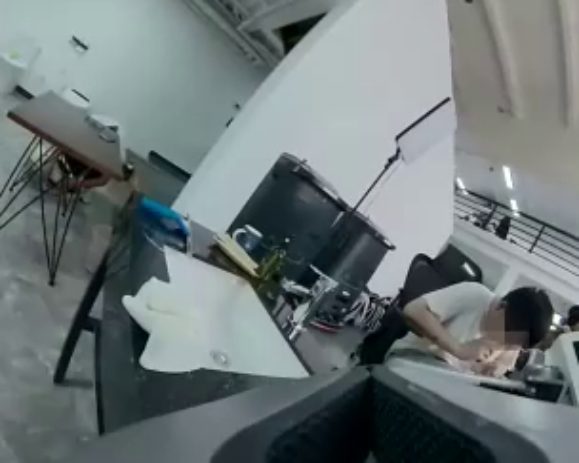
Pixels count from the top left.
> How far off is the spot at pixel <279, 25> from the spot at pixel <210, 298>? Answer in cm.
Approximately 351.5 cm.
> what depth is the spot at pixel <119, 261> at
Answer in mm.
Around 589 mm.
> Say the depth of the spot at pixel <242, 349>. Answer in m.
Close to 0.575 m.
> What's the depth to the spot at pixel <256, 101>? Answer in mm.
1463 mm.
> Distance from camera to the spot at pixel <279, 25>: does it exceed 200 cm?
yes
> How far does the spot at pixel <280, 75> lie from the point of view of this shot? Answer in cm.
It's about 142.5 cm away.
